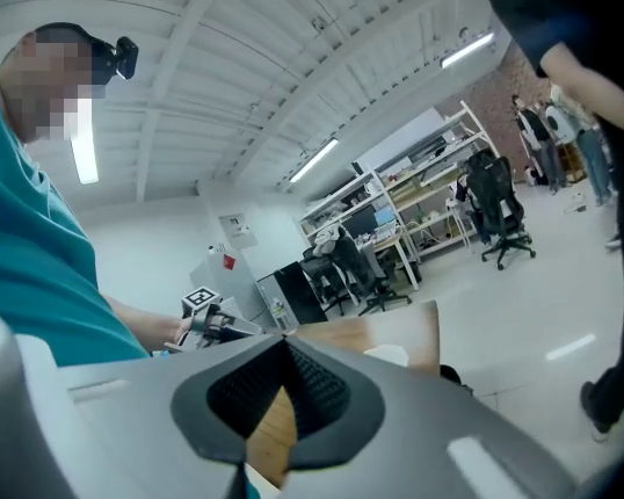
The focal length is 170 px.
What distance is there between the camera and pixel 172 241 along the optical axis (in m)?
2.015

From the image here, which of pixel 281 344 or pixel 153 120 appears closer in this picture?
pixel 281 344

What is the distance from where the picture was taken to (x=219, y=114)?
5.638ft

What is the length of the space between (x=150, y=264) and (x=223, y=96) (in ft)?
7.638

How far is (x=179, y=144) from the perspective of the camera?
5.654ft

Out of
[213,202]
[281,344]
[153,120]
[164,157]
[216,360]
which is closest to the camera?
[216,360]

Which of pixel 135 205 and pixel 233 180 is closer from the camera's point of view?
pixel 135 205

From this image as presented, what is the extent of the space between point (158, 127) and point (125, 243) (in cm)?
154.2

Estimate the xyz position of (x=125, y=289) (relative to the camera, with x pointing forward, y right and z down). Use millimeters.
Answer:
(1375, -2190, 496)

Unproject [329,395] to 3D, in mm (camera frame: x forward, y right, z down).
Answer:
(66, 10, 65)

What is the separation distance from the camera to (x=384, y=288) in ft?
7.223

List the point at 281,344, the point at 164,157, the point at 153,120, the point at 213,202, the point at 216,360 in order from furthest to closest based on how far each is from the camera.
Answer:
the point at 213,202 → the point at 164,157 → the point at 153,120 → the point at 281,344 → the point at 216,360

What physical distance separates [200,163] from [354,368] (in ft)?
10.193

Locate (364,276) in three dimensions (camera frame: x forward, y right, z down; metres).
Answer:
(1.981, 0.605, 0.309)

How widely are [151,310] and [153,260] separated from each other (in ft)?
2.166

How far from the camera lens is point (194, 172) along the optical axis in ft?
7.561

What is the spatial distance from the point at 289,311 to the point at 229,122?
8.403 feet

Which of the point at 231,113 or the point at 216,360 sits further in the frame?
the point at 231,113

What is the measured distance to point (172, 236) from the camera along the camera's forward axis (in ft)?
6.694

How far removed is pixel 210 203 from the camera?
2.575 metres

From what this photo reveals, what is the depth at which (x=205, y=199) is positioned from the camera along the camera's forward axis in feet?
8.408

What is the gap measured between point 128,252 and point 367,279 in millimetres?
3009

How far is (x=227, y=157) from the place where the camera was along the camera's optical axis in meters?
2.486
